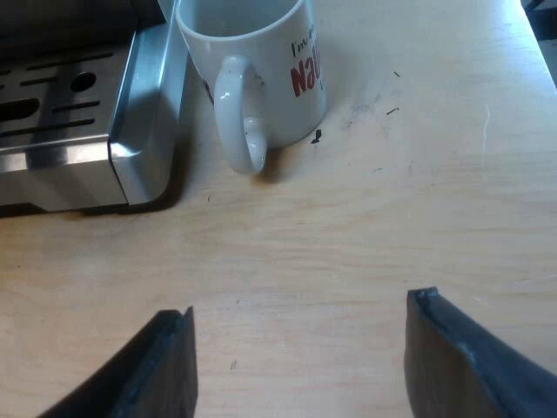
What's the distance from my viewpoint to the white mug at (252, 61)? Tell me briefly.
Depth: 0.308 m.
What's the distance from my viewpoint to the spot at (277, 395)? Tell me briefly.
Depth: 0.280 m.
What's the distance from my viewpoint to the spot at (150, 118)? Tell me briefly.
Depth: 0.339 m.
What's the distance from my viewpoint to the spot at (338, 158)? Tell me briefly.
Depth: 0.360 m.
What's the distance from my viewpoint to the spot at (444, 77)? Tell me briefly.
Depth: 0.382 m.
What's the distance from my viewpoint to the spot at (54, 358)? Tell me briefly.
Depth: 0.315 m.
In this image, is the spot at (269, 302) over 0.63 m away from the camera?
no
